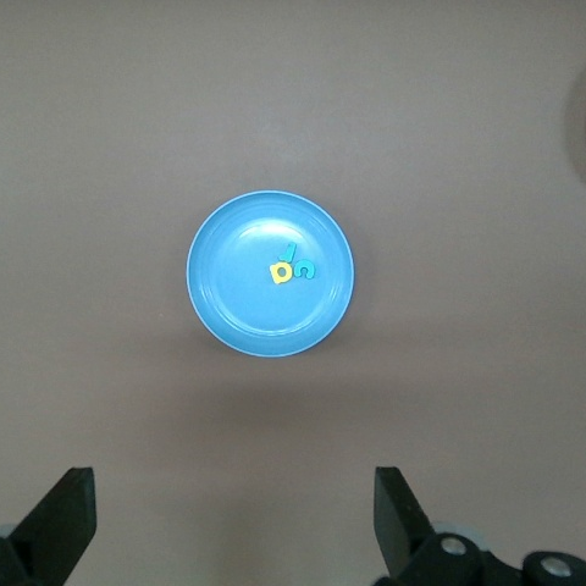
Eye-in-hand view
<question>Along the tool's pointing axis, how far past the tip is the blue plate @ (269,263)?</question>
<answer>about 41.6cm</answer>
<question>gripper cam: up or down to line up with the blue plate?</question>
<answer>up</answer>
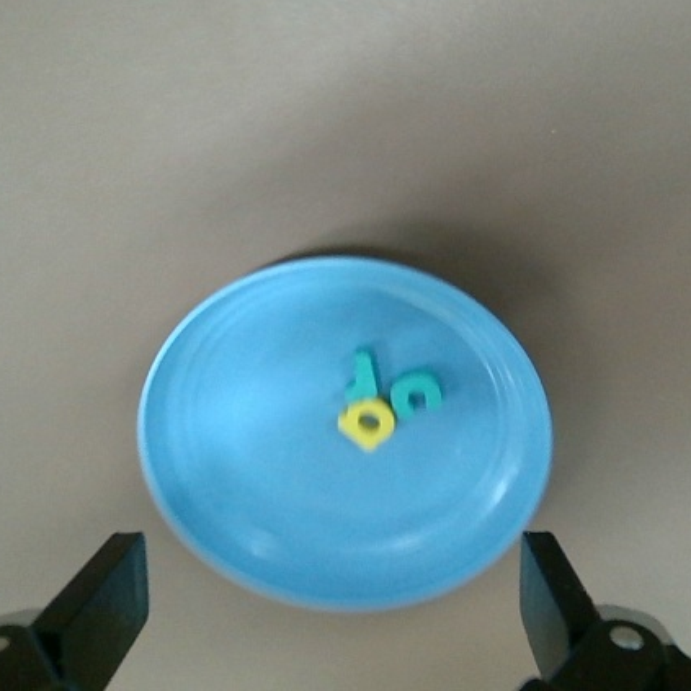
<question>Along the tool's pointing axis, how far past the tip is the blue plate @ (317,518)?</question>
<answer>about 17.0cm</answer>
